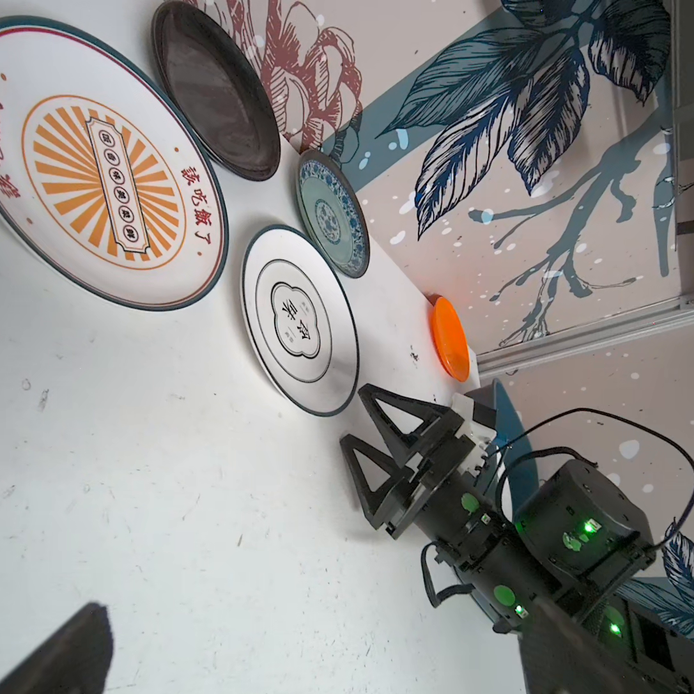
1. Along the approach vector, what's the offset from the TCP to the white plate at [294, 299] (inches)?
14.2 in.
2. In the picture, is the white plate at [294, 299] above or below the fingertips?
Above.
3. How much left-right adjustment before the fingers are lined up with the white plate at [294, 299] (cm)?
Left 1.6 cm.
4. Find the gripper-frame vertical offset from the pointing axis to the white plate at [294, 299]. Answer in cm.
Down 4.4 cm.
